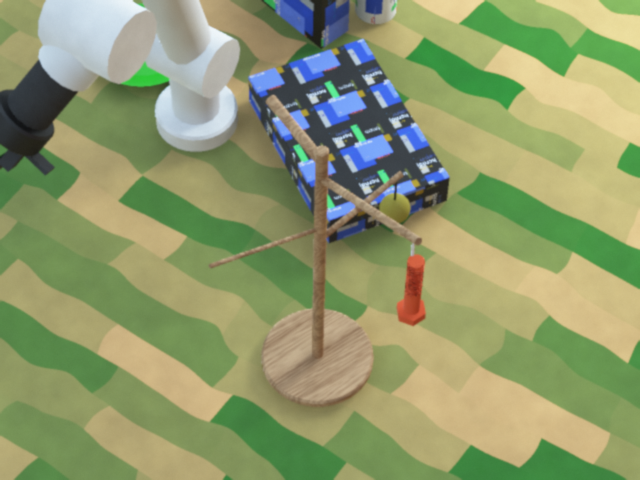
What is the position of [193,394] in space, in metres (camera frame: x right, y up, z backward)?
(-0.172, -0.210, -2.323)

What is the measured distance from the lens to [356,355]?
2347mm

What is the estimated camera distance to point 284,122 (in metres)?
2.021

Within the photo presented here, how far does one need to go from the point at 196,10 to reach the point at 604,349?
2.407 feet

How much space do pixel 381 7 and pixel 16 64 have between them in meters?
0.578

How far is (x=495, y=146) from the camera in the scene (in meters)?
2.582

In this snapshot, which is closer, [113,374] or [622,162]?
[113,374]

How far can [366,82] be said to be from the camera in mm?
2577

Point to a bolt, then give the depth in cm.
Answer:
(412,295), 194.9 cm

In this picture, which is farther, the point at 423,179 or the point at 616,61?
the point at 616,61

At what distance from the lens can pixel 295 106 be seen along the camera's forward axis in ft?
8.358

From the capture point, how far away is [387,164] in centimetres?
248.6

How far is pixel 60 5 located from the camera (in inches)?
77.67

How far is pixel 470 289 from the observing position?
2430 mm

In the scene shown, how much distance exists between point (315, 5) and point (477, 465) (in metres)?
0.782

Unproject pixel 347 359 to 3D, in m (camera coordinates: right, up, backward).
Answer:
(0.038, -0.164, -2.343)

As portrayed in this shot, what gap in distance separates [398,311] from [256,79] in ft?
2.304

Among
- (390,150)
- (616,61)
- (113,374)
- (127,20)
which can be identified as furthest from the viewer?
(616,61)
